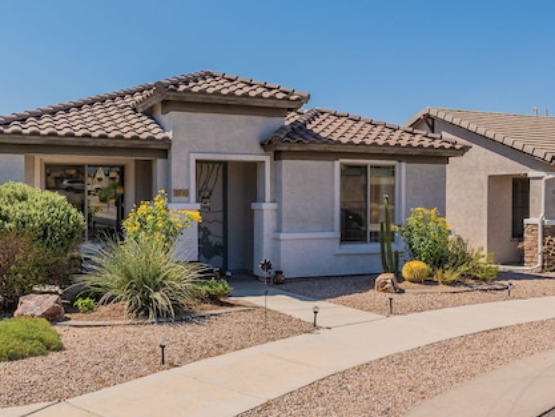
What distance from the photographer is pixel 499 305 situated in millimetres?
11447

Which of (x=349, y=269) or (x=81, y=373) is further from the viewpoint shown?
(x=349, y=269)

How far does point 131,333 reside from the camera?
808 cm

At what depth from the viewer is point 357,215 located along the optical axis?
14.7m

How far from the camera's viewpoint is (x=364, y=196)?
48.2 feet

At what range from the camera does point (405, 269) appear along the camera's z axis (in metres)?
13.5

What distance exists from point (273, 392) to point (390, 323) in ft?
13.4

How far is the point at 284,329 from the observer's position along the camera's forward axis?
8743 millimetres

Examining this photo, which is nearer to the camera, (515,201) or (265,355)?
(265,355)

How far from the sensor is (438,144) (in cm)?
1517

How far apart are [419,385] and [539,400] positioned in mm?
1139

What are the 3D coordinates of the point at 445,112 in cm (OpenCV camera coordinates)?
(562, -324, 2037)

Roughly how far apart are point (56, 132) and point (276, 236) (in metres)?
5.34

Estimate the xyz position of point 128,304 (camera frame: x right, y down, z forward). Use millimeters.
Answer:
(-2401, 1544, 9243)

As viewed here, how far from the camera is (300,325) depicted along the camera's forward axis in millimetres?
9065

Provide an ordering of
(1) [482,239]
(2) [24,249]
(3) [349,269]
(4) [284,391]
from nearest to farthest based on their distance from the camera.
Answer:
1. (4) [284,391]
2. (2) [24,249]
3. (3) [349,269]
4. (1) [482,239]

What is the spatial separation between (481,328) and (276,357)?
12.5ft

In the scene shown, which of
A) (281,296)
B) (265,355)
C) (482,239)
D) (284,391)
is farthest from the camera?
(482,239)

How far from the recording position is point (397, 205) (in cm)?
1498

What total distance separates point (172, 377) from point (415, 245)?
8.85 meters

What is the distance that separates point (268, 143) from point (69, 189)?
4.67 meters

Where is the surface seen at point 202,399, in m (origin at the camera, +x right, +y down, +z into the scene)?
(-0.73, 1.85, 5.66)

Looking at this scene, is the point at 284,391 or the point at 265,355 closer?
the point at 284,391
